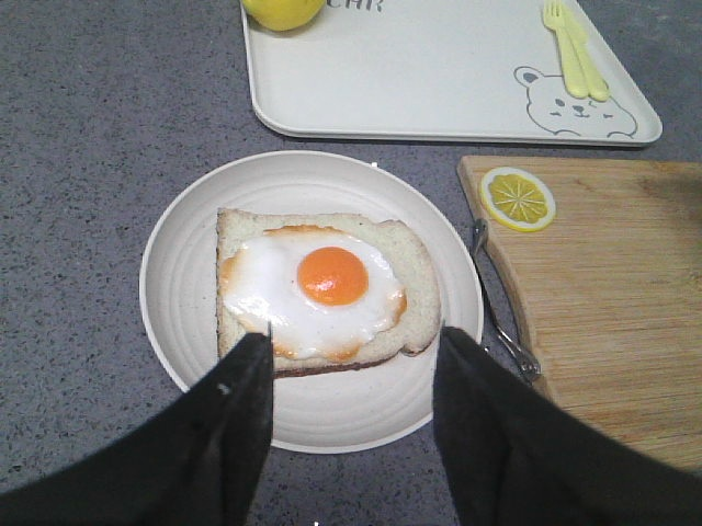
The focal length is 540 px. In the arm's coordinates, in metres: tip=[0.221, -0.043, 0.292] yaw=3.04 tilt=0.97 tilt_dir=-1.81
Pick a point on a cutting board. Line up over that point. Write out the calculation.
Cutting board: pixel (603, 285)
Spot straight below the gripper: (261, 513)
Offset right in the image ≈ 0.216 m
Offset up in the image ≈ 0.148 m
Image right, in the arm's axes = (cos(yaw), sin(yaw)) = (cos(3.04), sin(3.04)) = (-0.995, 0.101)
Image up, in the arm's axes = (-sin(yaw), cos(yaw)) = (-0.101, -0.995)
Move = offset right × image right + offset up × image up = 0.216 × (-0.995, 0.101) + 0.148 × (-0.101, -0.995) = (-0.230, -0.125) m
Goal = tip + move = (0.221, -0.043) + (-0.230, -0.125) = (-0.009, -0.168) m
Length of the move = √((-0.230)² + (-0.125)²) = 0.262 m
Lined up already (within 0.02 m)? 0.262 ≥ 0.02, so no
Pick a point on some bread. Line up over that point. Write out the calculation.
Bread: pixel (393, 238)
Spot straight below the gripper: (261, 513)
Offset right in the image ≈ 0.066 m
Offset up in the image ≈ 0.160 m
Image right, in the arm's axes = (cos(yaw), sin(yaw)) = (cos(3.04), sin(3.04)) = (-0.995, 0.101)
Image up, in the arm's axes = (-sin(yaw), cos(yaw)) = (-0.101, -0.995)
Move = offset right × image right + offset up × image up = 0.066 × (-0.995, 0.101) + 0.160 × (-0.101, -0.995) = (-0.082, -0.153) m
Goal = tip + move = (0.221, -0.043) + (-0.082, -0.153) = (0.139, -0.196) m
Length of the move = √((-0.082)² + (-0.153)²) = 0.174 m
Lined up already (within 0.02 m)? 0.174 ≥ 0.02, so no
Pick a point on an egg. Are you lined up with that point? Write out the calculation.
Egg: pixel (325, 289)
Spot straight below the gripper: (261, 513)
Offset right in the image ≈ 0.022 m
Offset up in the image ≈ 0.112 m
Image right, in the arm's axes = (cos(yaw), sin(yaw)) = (cos(3.04), sin(3.04)) = (-0.995, 0.101)
Image up, in the arm's axes = (-sin(yaw), cos(yaw)) = (-0.101, -0.995)
Move = offset right × image right + offset up × image up = 0.022 × (-0.995, 0.101) + 0.112 × (-0.101, -0.995) = (-0.033, -0.109) m
Goal = tip + move = (0.221, -0.043) + (-0.033, -0.109) = (0.188, -0.152) m
Length of the move = √((-0.033)² + (-0.109)²) = 0.114 m
Lined up (within 0.02 m)? 0.114 ≥ 0.02, so no
